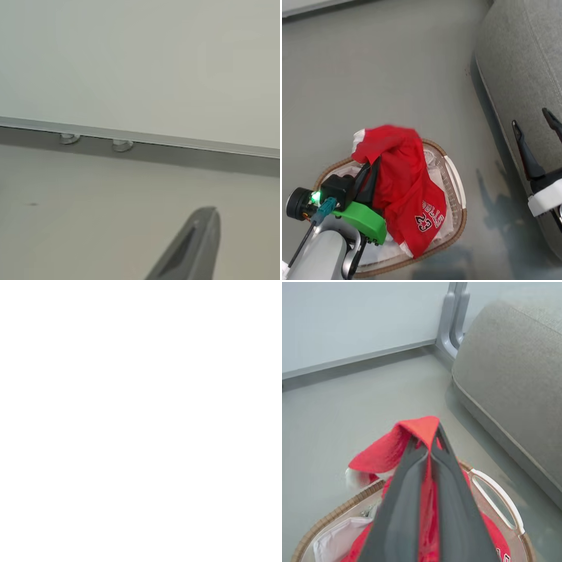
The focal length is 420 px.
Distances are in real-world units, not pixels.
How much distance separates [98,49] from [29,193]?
0.296 m

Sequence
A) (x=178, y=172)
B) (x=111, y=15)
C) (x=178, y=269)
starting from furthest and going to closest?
(x=178, y=172), (x=111, y=15), (x=178, y=269)

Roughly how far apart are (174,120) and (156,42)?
13.2 centimetres

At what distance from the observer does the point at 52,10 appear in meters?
0.734

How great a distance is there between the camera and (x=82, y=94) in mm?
803

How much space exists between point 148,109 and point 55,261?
28.6 centimetres

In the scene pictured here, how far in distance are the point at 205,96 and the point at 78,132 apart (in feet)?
0.871

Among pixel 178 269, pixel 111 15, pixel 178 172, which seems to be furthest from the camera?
pixel 178 172

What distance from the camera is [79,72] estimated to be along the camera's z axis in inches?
30.74

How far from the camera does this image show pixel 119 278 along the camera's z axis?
2.134 feet

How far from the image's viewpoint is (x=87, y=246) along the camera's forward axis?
0.718 m

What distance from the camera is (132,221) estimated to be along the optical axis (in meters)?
0.746

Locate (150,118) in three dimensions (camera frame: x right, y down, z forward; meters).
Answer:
(0.019, -0.037, 0.777)

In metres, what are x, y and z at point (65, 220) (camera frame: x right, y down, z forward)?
(-0.122, 0.136, 0.778)

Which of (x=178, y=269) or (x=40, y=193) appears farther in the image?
(x=40, y=193)

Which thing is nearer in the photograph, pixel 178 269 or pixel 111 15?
pixel 178 269

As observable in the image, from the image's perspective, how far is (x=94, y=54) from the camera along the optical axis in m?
0.746

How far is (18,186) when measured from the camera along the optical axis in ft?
2.869

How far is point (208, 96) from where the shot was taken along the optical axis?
0.706 meters

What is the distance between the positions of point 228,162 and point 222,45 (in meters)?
0.266

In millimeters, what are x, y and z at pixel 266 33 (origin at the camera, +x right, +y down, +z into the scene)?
(175, -155, 609)
